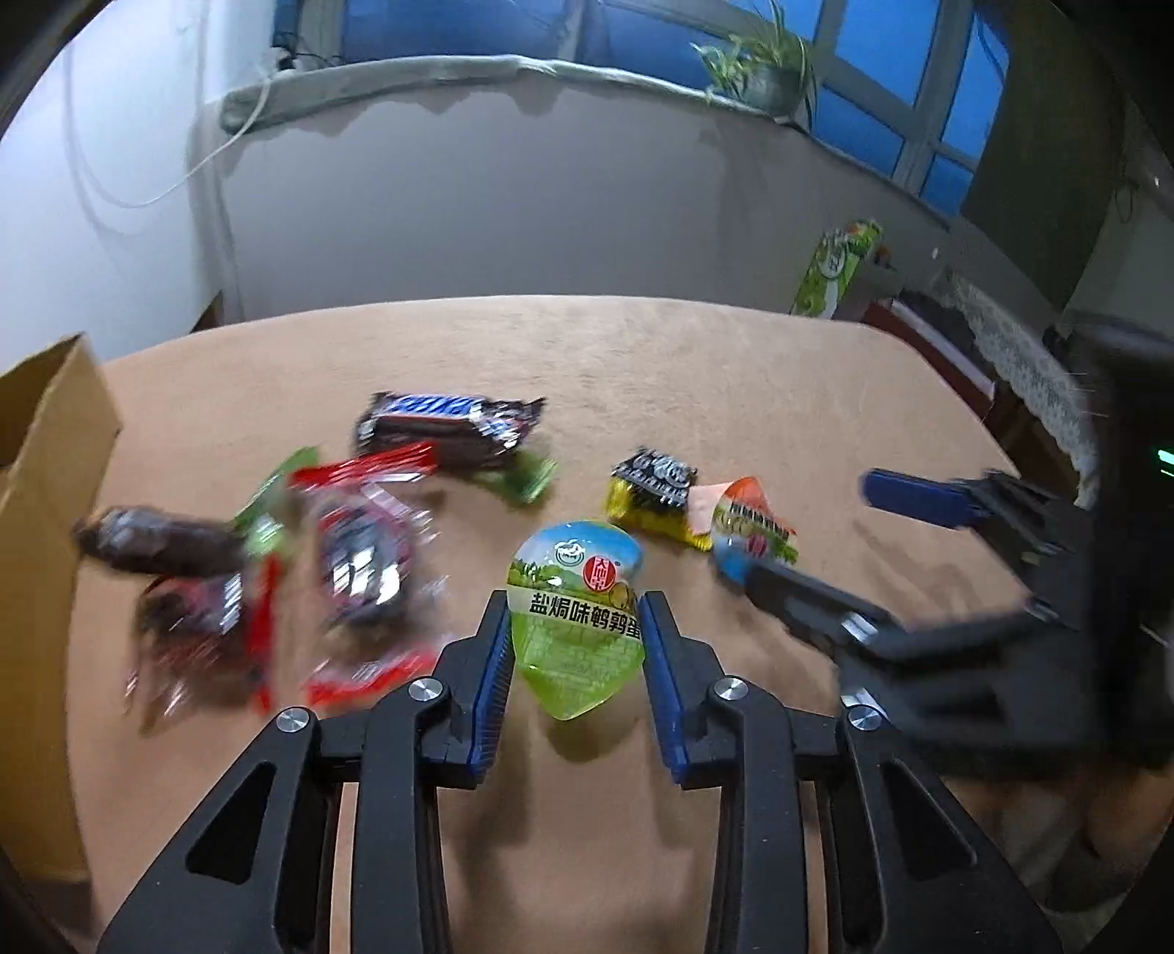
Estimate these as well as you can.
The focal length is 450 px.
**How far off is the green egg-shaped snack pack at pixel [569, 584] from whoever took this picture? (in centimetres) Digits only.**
10.7

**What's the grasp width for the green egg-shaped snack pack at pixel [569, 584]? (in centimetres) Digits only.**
3.1

